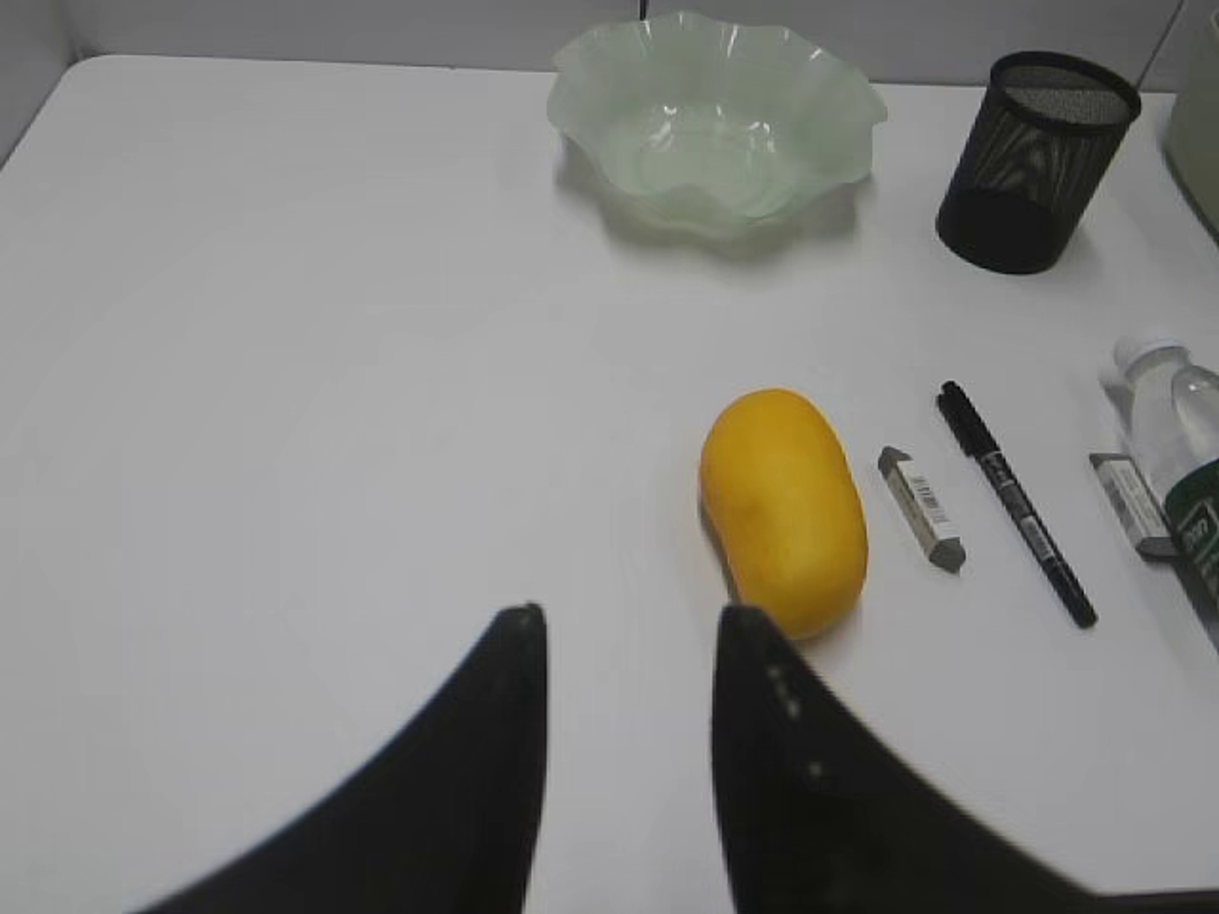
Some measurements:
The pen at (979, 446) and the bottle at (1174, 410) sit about 3.4in from each other.
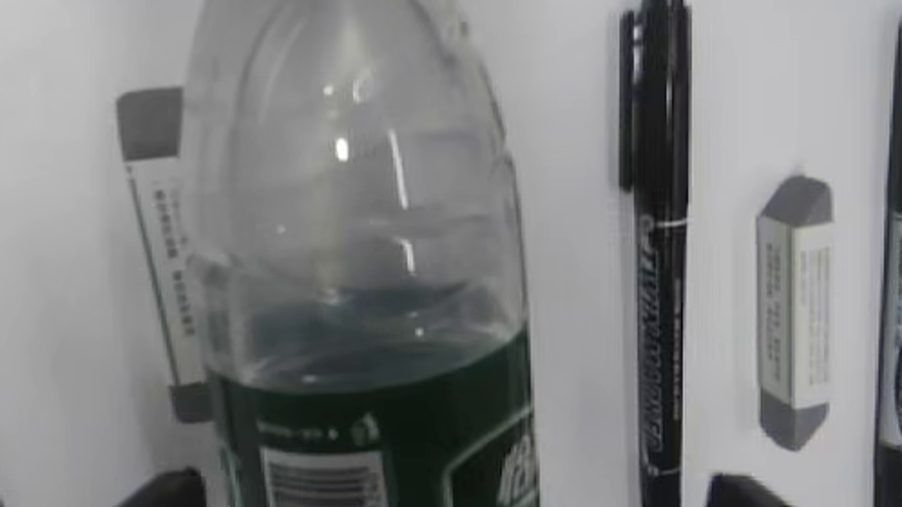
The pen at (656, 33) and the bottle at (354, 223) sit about 3.4in from each other.
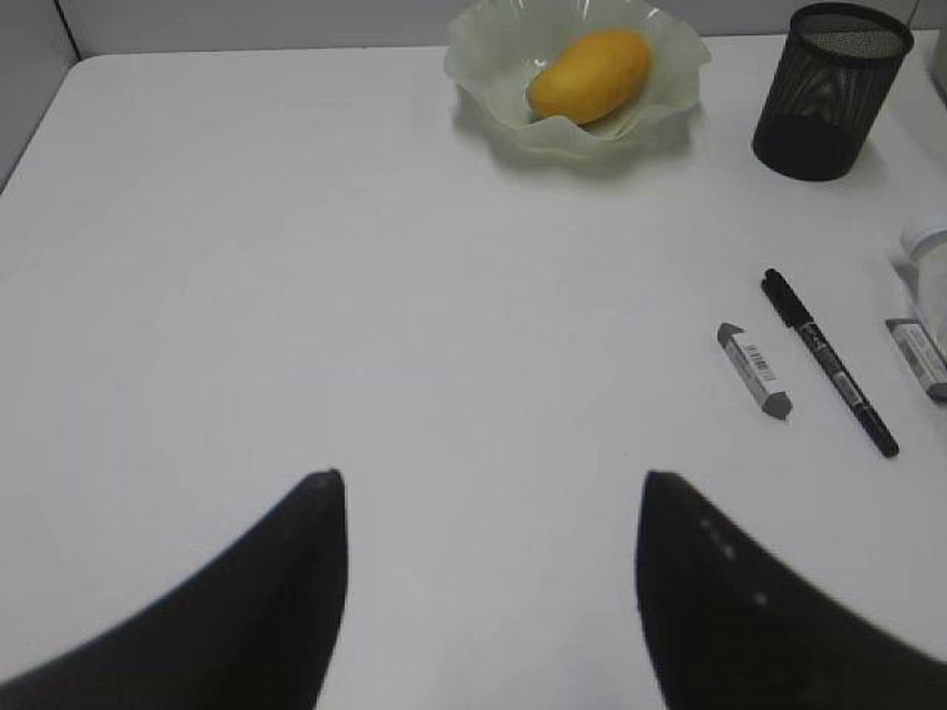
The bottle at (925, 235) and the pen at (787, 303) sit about 3.7in from each other.
